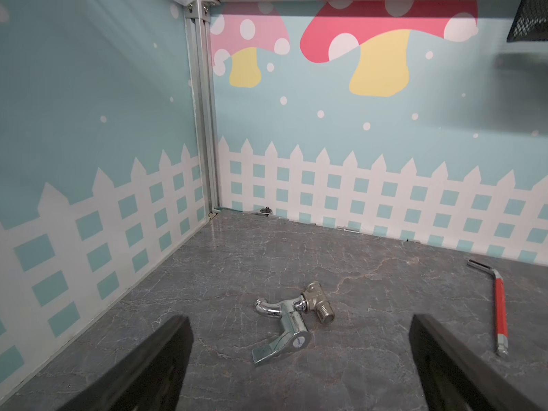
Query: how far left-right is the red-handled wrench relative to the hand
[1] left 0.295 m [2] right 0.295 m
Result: 2
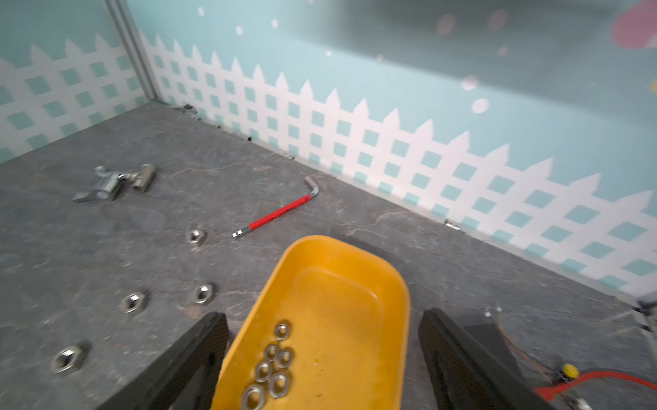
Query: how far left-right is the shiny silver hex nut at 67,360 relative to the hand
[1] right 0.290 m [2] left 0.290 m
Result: 2
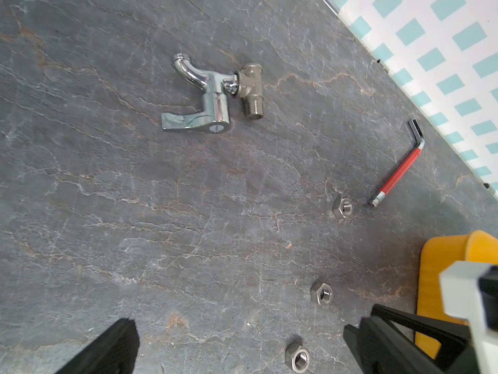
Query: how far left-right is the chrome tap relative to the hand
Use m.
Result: Left 0.001 m
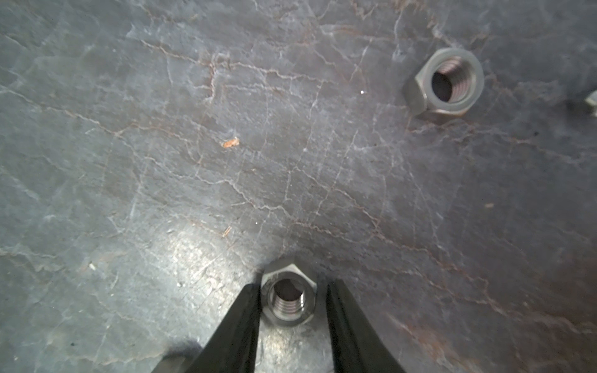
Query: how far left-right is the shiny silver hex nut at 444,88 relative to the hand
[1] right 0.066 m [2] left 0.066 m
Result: 1
